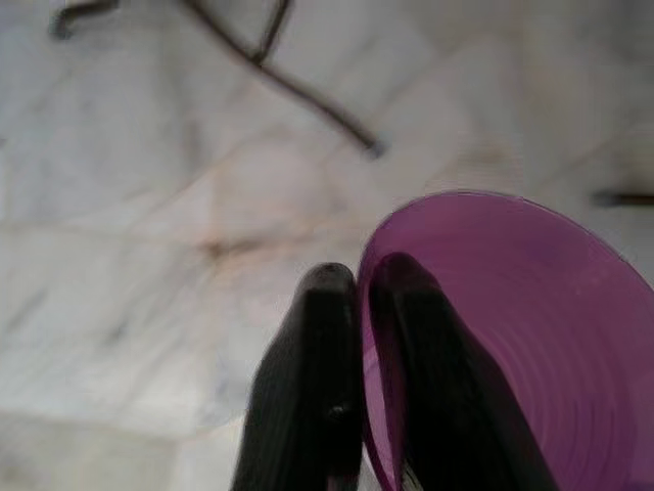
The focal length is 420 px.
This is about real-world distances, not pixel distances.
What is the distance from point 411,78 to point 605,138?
385mm

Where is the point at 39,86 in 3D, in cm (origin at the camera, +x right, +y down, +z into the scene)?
(-58.2, -32.1, 82.9)

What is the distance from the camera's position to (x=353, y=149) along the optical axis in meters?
0.77

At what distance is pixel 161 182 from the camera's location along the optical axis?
0.78 meters

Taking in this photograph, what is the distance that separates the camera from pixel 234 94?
2.603 ft

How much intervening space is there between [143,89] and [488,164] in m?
0.68

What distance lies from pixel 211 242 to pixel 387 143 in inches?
14.52

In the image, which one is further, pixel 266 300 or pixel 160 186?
pixel 160 186

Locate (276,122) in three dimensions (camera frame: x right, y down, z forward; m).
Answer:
(-0.099, -0.232, 0.776)

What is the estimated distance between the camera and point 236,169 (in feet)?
2.51

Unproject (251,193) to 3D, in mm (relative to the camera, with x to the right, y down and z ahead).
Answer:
(-139, -94, 748)

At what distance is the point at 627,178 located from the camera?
0.78 m

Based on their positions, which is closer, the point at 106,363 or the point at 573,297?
the point at 573,297

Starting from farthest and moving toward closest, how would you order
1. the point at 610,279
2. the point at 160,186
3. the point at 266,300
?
the point at 160,186
the point at 266,300
the point at 610,279

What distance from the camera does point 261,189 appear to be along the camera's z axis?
747mm

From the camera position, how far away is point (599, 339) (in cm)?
12.4

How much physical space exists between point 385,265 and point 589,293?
0.243 feet

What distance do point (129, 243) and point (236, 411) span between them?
0.36 metres

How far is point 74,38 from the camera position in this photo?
83.6cm

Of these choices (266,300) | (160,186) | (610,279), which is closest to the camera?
(610,279)

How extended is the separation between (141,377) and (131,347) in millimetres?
54

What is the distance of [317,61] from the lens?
31.32 inches
